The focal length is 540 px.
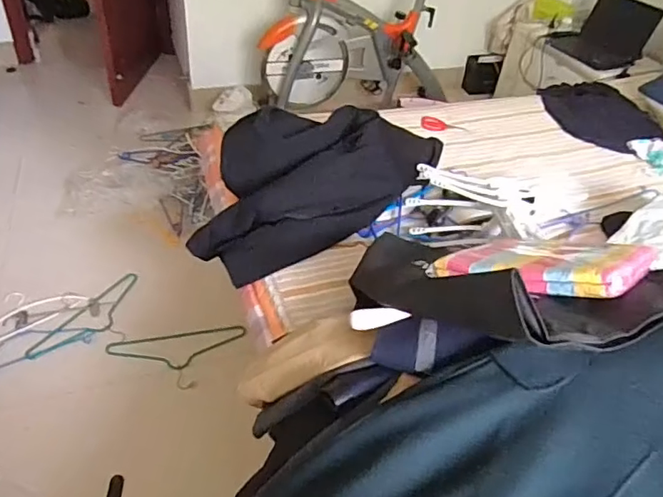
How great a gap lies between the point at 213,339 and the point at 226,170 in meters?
0.58

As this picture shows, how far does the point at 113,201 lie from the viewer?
216.3 cm

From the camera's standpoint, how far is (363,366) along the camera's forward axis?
3.049ft

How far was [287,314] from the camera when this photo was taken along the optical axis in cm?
118.4

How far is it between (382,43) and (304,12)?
46.4cm

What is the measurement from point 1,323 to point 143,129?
116.6cm

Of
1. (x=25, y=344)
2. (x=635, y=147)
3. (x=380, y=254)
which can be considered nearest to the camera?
(x=380, y=254)

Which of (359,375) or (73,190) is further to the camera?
(73,190)

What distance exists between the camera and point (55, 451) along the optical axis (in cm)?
143.7

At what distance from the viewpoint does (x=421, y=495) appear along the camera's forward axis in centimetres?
74.2

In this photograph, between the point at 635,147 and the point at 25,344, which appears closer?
the point at 25,344

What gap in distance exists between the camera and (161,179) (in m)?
2.23

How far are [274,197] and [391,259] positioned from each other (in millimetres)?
359

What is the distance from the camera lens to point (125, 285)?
187.1 centimetres

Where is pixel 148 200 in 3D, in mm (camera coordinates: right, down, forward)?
(-746, -196, 2171)

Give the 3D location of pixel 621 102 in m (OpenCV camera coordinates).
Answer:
(1.157, -0.586, 2.148)

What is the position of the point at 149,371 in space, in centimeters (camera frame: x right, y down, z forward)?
(-54.6, 36.9, 161.9)

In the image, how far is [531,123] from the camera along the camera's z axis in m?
2.03

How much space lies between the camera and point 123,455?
56.41 inches

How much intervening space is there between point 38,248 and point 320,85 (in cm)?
149.8

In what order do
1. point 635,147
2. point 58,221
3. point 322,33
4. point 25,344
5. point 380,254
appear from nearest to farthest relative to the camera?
point 380,254, point 25,344, point 635,147, point 58,221, point 322,33

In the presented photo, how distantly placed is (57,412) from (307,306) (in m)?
0.85
